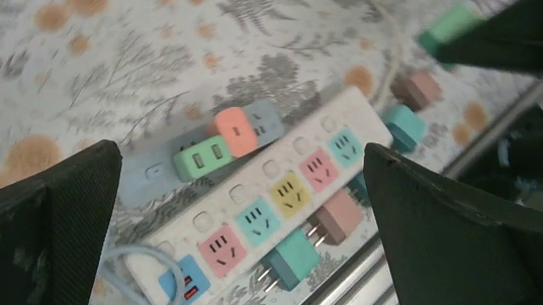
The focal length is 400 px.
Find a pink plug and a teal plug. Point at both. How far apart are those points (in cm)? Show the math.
Pink plug: pixel (341, 215), depth ≈ 40.1 cm
Teal plug: pixel (293, 259), depth ≈ 37.5 cm
Offset in the image plane ≈ 6.2 cm
Depth offset = 40.1 − 37.5 = 2.6 cm
Total distance = √(offset in the image plane² + depth offset²) = √(6.2² + 2.6²) = 6.7 cm
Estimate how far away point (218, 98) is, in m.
0.425
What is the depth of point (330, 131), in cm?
42.0
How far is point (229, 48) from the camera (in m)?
0.445
